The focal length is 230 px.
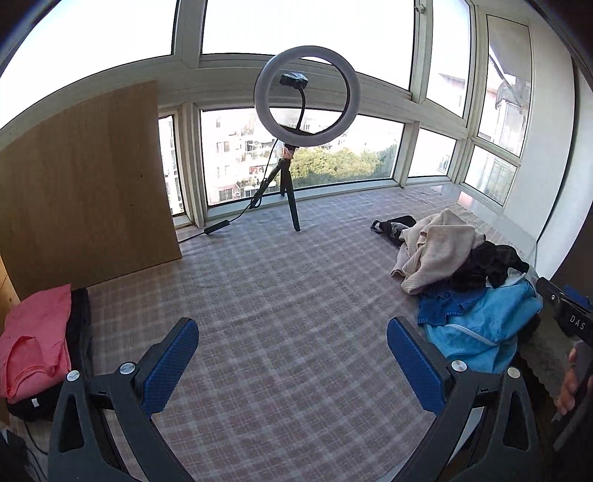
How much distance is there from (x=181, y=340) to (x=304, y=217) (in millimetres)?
590

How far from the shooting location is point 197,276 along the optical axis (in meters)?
0.44

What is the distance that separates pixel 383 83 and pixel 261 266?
767 millimetres

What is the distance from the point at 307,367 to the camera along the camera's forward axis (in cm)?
30.5

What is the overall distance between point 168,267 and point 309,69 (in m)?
0.62

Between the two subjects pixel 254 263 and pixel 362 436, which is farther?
pixel 254 263

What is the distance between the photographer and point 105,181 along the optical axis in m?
0.32

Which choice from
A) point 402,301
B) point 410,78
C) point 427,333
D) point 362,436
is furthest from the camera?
point 410,78

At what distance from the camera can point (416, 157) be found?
0.98 metres

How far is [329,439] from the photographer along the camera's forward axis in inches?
8.43

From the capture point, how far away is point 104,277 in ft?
1.24

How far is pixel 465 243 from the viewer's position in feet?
1.29

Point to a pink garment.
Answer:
(35, 345)

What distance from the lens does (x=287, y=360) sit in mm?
312

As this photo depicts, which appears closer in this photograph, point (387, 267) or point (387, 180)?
point (387, 267)

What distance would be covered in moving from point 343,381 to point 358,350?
63 millimetres

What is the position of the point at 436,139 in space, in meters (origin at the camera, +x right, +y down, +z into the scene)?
(0.809, -0.624, 0.979)

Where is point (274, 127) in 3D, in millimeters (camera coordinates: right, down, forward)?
(-41, -268, 443)
